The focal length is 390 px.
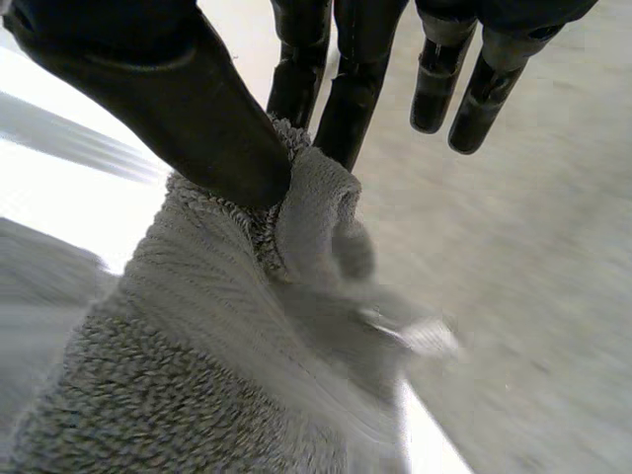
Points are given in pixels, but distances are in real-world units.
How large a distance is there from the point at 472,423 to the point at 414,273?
0.778 ft

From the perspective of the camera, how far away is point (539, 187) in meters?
0.573

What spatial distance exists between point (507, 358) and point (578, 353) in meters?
0.087

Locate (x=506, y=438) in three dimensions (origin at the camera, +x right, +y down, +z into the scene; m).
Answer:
(0.265, 0.281, 0.527)

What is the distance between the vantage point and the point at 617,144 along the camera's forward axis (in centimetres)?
52.9

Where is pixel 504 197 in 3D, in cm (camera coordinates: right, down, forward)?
(29.6, -5.7, 59.9)

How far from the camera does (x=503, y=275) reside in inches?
22.66

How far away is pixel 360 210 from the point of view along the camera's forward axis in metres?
0.748

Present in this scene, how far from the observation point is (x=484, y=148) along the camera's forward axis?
0.634 m

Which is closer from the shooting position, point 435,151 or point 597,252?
point 597,252

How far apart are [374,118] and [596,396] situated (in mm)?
573

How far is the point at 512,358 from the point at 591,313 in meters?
0.117

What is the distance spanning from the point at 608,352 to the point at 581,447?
124mm

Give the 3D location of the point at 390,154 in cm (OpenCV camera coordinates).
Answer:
(14.8, -15.0, 73.7)

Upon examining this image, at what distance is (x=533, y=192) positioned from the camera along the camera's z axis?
57.6cm

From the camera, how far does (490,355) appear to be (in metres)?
0.562

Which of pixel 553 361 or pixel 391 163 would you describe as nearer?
pixel 553 361

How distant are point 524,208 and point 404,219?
191mm

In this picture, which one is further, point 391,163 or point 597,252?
point 391,163

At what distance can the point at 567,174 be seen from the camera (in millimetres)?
556

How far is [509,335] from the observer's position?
55.3 centimetres
